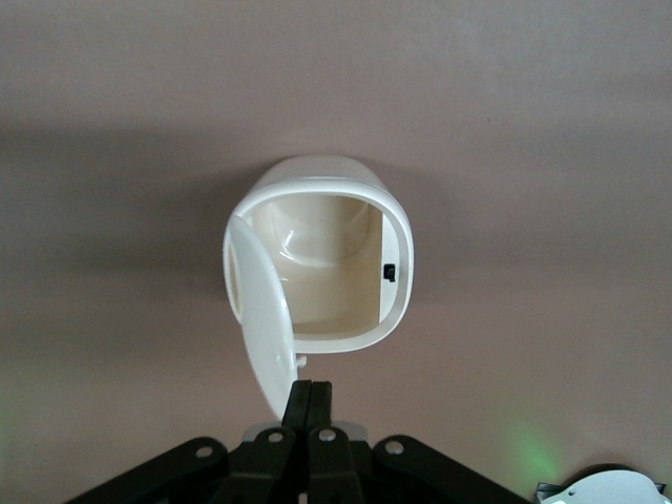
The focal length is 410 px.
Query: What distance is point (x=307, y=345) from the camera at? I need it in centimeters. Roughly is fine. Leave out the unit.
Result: 31
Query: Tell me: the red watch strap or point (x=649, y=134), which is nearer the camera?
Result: red watch strap not visible
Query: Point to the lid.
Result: (x=257, y=315)
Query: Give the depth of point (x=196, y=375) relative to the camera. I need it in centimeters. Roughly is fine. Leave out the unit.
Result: 48
